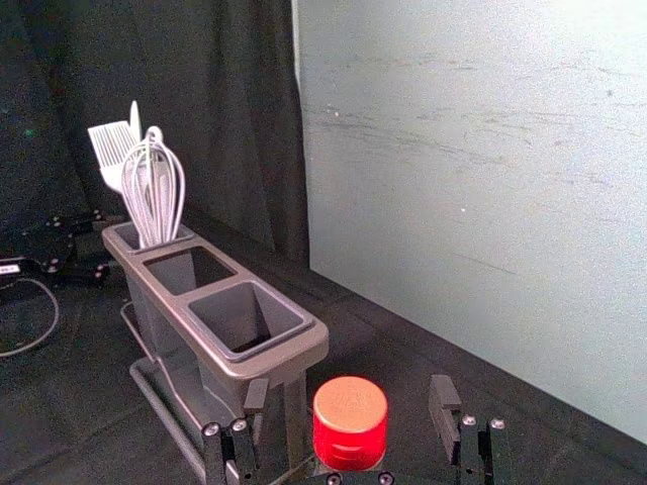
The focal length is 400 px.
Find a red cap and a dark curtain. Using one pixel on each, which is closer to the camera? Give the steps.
Red cap: at (350, 421), depth ≈ 14.8 cm
Dark curtain: at (233, 122), depth ≈ 92.8 cm
Comparison: 14.8 < 92.8
Closer to the camera: red cap
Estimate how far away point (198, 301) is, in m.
0.237
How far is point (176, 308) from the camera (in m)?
0.230
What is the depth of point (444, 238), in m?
0.769
